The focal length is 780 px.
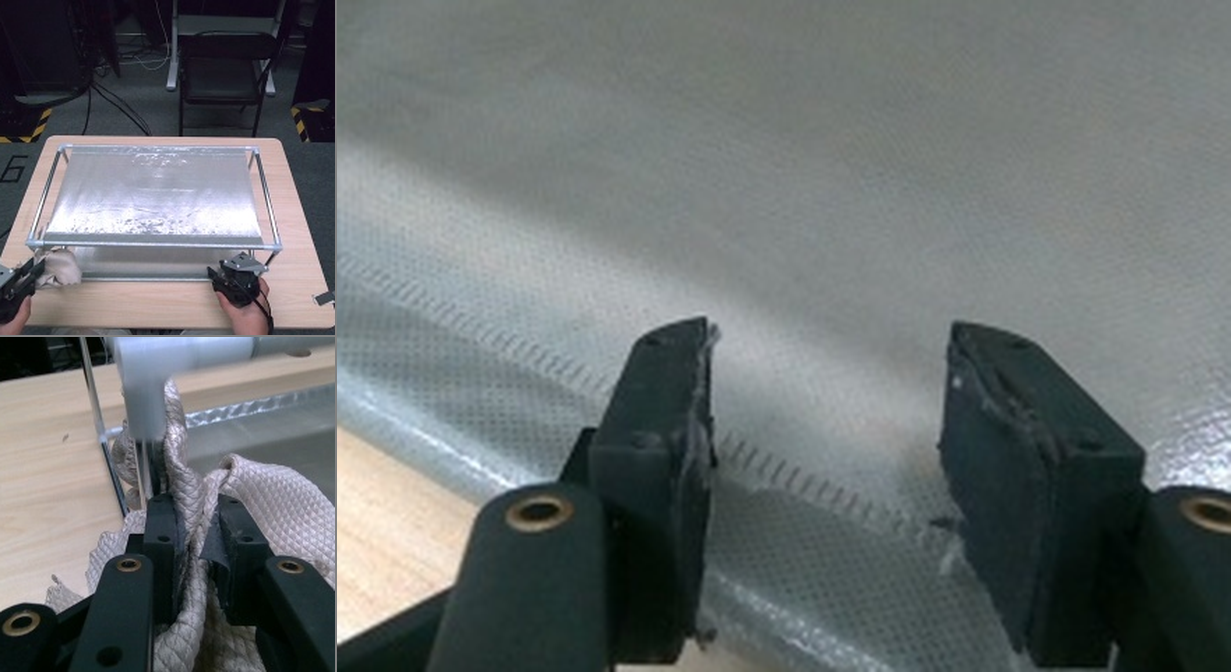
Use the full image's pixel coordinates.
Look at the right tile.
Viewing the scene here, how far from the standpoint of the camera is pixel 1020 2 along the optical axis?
16.8cm

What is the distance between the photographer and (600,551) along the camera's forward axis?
0.203 ft

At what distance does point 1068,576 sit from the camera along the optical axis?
0.071m

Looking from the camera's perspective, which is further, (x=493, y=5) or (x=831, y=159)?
(x=493, y=5)

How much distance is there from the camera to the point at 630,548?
0.070m

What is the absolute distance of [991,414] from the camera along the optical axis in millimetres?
80

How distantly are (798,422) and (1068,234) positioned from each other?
5.4 centimetres

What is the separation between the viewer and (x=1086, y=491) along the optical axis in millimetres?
69

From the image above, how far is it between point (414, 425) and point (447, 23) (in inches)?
4.44

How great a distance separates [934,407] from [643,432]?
1.85 inches

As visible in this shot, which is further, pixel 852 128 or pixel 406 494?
pixel 852 128

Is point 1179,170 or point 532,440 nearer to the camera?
point 532,440

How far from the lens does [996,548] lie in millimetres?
80

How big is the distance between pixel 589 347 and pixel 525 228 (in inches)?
1.26

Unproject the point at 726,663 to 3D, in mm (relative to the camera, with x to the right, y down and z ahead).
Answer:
(-6, 37, 87)

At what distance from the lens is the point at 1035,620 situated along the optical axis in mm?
73

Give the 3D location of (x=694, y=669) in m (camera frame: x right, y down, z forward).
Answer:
(-0.010, 0.037, 0.087)
